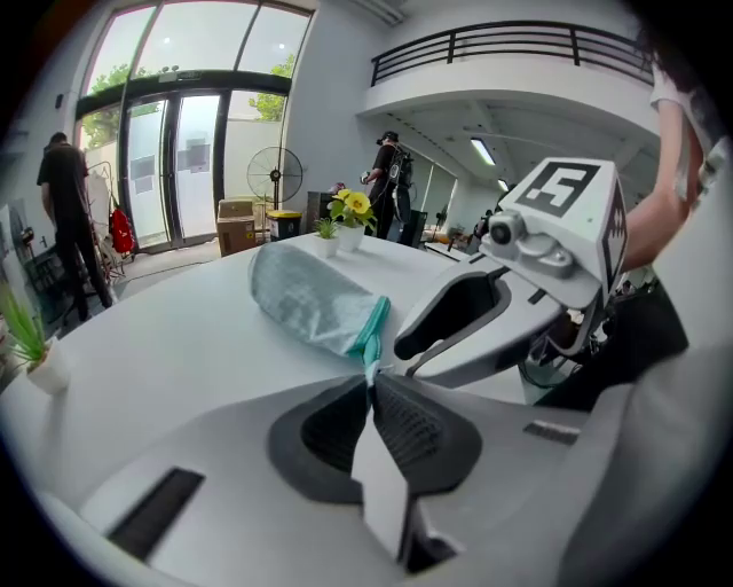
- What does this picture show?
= A fisheye view from a gripper shows a grey and teal fabric item on a white table, with another gripper beside it and people in the room behind.
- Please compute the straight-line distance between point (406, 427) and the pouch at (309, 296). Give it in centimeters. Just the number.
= 16.1
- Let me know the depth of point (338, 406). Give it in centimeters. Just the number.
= 7.4
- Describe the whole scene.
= A white table holds a grey fabric item with teal trim and some small potted plants, including one with yellow flowers, while two grippers work close to the camera. Behind the table are glass doors, a large standing fan, a cardboard box and people in dark clothes. A balcony with a black railing runs along the upper right.
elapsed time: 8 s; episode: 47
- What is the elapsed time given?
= The elapsed time is 8 s.
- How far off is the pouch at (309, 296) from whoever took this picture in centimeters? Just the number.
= 19.3
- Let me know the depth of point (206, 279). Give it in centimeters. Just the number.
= 24.4
